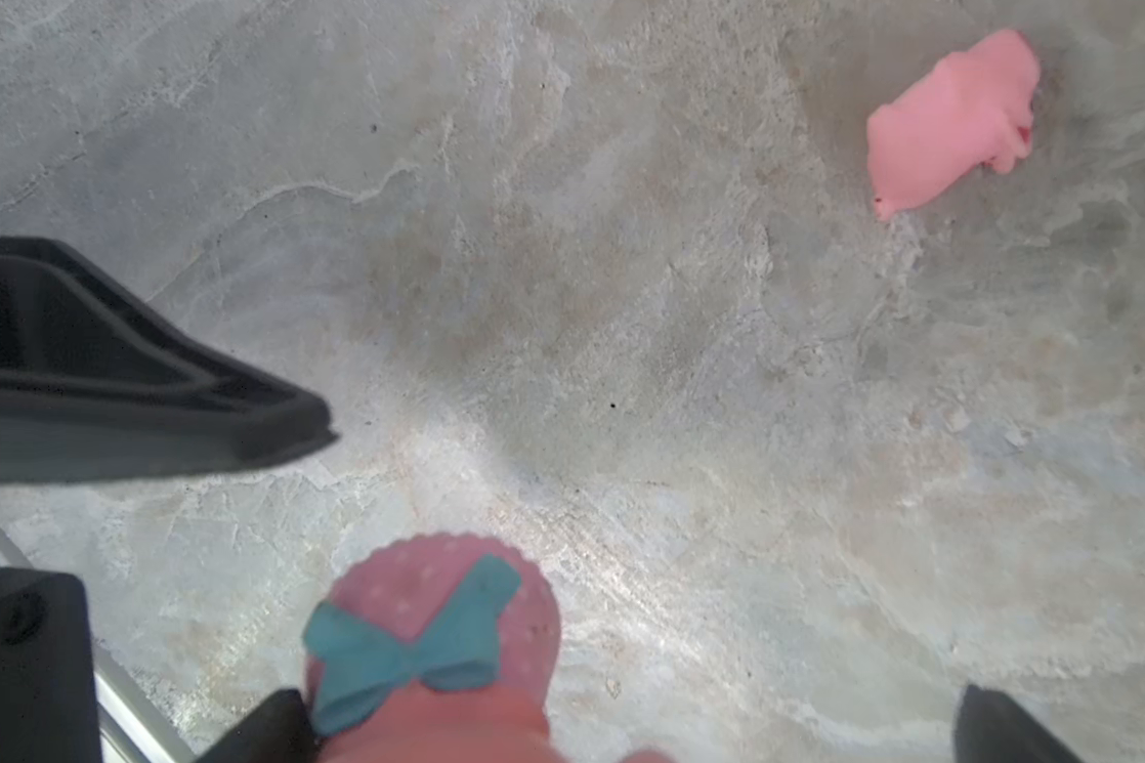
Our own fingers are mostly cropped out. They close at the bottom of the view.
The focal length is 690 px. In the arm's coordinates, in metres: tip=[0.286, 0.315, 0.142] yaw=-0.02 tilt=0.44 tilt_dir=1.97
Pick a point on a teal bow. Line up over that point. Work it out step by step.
Teal bow: pixel (465, 647)
Where the gripper would land: (650, 728)
Gap right in the image ≈ -0.021 m
Gap up in the image ≈ 0.014 m
Image right, in the arm's axes = (cos(yaw), sin(yaw)) = (cos(-0.02), sin(-0.02)) = (1.000, -0.020)
Image up, in the arm's axes = (-sin(yaw), cos(yaw)) = (0.020, 1.000)
Move = gap right × image right + gap up × image up = -0.021 × (1.000, -0.020) + 0.014 × (0.020, 1.000) = (-0.021, 0.014) m
New position = tip + move = (0.286, 0.315) + (-0.021, 0.014) = (0.265, 0.329) m
Length of the move = √((-0.021)² + 0.014²) = 0.025 m
Lined up before moving (within 0.02 m)? 0.025 ≥ 0.02, so no
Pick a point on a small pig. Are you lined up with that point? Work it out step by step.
Small pig: pixel (955, 121)
Where the gripper would land: (650, 728)
Gap right in the image ≈ 0.058 m
Gap up in the image ≈ 0.096 m
Image right, in the arm's axes = (cos(yaw), sin(yaw)) = (cos(-0.02), sin(-0.02)) = (1.000, -0.020)
Image up, in the arm's axes = (-sin(yaw), cos(yaw)) = (0.020, 1.000)
Move = gap right × image right + gap up × image up = 0.058 × (1.000, -0.020) + 0.096 × (0.020, 1.000) = (0.060, 0.095) m
New position = tip + move = (0.286, 0.315) + (0.060, 0.095) = (0.346, 0.410) m
Length of the move = √(0.060² + 0.095²) = 0.112 m
Lined up (within 0.02 m)? 0.112 ≥ 0.02, so no
